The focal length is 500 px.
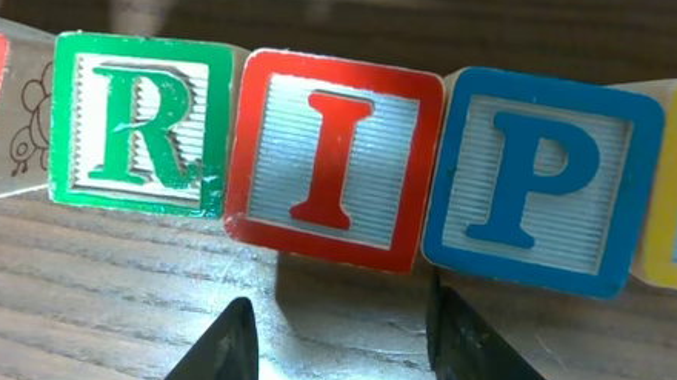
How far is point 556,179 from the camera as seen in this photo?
0.233 feet

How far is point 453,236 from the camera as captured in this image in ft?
0.243

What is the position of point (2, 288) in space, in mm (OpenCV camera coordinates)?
(-80, 23, 119)

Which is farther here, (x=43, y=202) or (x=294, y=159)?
(x=43, y=202)

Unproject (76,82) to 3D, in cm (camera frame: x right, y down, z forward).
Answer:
(-4.2, -1.7, 7.9)

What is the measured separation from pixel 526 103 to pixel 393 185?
0.073ft

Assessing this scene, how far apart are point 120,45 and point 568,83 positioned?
0.220ft

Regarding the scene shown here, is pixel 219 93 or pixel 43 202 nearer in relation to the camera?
pixel 219 93

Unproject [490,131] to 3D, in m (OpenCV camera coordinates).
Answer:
(0.022, -0.008, 0.071)

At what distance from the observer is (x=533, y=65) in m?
0.098

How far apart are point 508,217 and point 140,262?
0.082m

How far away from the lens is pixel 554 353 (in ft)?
0.350

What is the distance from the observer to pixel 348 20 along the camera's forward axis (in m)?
0.100

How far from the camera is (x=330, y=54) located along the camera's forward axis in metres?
0.102

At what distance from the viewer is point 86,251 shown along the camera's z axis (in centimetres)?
11.5

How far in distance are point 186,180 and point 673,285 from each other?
2.88 inches

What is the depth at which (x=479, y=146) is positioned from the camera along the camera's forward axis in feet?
0.235

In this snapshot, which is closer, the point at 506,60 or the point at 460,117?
the point at 460,117

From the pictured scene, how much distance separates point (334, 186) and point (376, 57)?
0.124 feet

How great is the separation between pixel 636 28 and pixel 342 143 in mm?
65

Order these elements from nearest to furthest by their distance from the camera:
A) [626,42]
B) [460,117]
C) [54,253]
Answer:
[460,117], [626,42], [54,253]

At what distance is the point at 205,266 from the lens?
112 mm

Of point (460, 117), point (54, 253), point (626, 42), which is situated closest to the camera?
point (460, 117)
